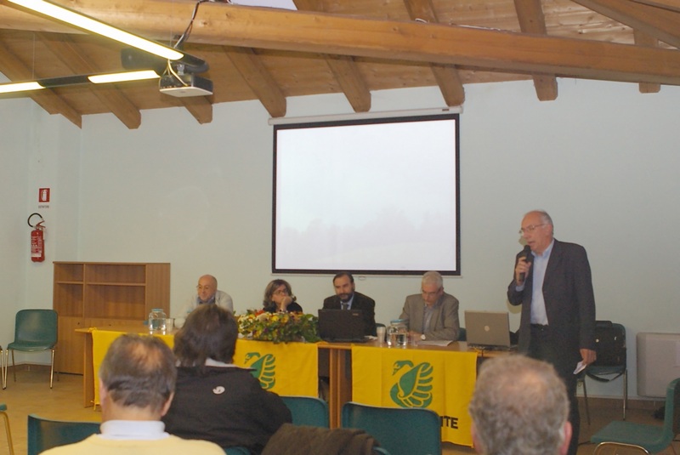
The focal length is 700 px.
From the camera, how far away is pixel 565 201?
284 inches

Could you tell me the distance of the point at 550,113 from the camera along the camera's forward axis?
23.9 ft

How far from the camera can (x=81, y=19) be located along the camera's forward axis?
4.05 meters

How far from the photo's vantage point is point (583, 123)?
23.6 ft

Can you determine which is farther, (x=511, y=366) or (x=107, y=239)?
(x=107, y=239)

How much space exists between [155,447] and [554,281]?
10.3 feet

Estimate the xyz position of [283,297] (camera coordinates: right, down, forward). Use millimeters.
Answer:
(-527, 649, 6488)

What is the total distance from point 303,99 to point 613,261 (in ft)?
12.9

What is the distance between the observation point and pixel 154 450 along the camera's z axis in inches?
71.4

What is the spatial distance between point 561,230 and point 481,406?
607 centimetres

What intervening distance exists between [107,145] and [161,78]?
416cm

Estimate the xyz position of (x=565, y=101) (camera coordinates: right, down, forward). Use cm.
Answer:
(235, -131, 724)

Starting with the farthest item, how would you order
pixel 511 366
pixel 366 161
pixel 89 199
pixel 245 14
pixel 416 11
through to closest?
pixel 89 199 → pixel 366 161 → pixel 416 11 → pixel 245 14 → pixel 511 366

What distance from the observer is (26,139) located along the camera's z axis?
30.4 feet

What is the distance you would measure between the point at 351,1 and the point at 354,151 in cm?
186

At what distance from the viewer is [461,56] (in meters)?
5.54

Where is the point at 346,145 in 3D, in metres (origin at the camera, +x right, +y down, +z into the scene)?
(0.07, -0.96, 8.08)

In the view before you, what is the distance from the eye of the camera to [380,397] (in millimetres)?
5445

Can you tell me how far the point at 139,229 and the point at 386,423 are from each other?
21.8 feet

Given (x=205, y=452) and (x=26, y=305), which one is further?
(x=26, y=305)

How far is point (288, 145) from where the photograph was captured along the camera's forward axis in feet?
27.4

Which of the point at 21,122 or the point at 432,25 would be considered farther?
the point at 21,122

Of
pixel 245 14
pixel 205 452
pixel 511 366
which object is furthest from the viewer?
pixel 245 14
